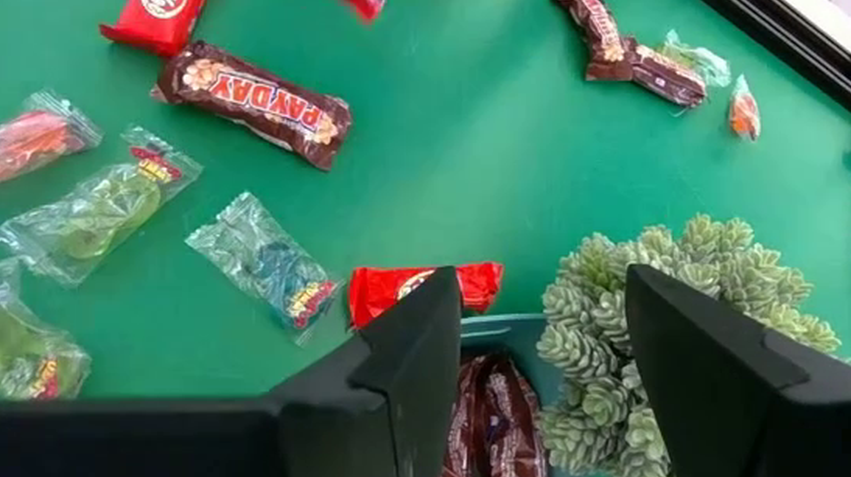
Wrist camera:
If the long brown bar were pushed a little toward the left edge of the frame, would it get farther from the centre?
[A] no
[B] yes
B
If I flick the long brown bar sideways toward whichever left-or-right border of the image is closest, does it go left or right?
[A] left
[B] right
A
